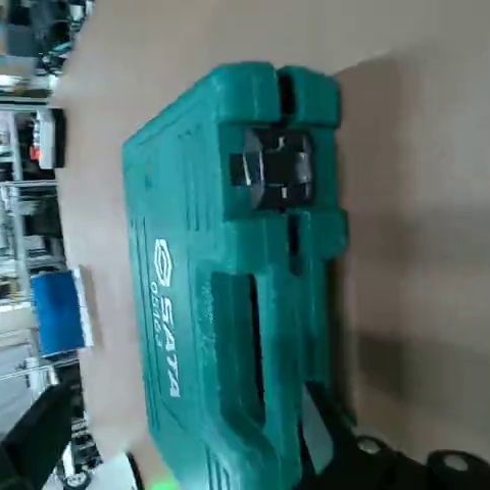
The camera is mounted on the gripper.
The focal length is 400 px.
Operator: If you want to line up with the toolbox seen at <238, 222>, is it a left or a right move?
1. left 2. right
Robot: 2. right
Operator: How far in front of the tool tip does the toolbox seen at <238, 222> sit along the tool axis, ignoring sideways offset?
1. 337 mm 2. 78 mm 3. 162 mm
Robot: 2. 78 mm
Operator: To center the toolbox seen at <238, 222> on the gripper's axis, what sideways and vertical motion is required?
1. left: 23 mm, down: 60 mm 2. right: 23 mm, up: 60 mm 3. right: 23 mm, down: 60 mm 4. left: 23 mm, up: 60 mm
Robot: 2. right: 23 mm, up: 60 mm
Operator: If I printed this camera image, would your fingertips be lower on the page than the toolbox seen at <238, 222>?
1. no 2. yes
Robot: 2. yes
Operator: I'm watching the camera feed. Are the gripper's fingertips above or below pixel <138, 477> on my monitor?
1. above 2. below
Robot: 1. above
